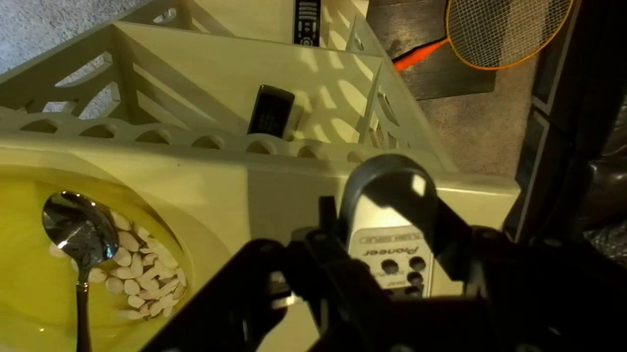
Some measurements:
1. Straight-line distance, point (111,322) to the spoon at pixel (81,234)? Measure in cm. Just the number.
11.1
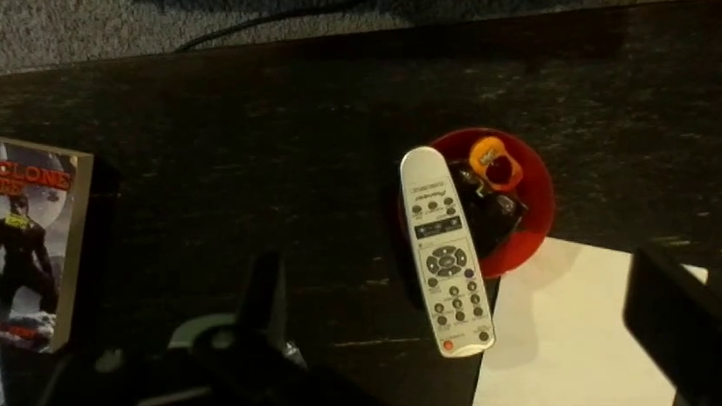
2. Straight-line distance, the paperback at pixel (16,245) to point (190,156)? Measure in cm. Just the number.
16.8
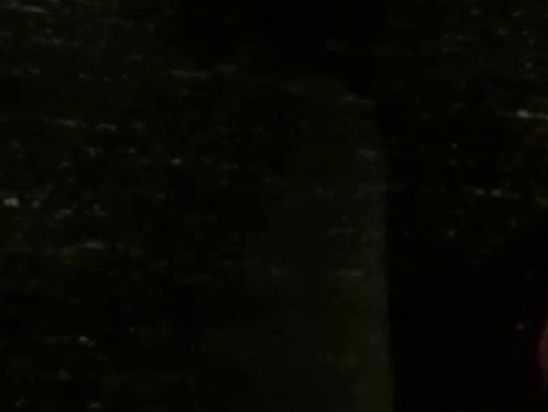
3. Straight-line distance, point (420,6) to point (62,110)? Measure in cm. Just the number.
7.8
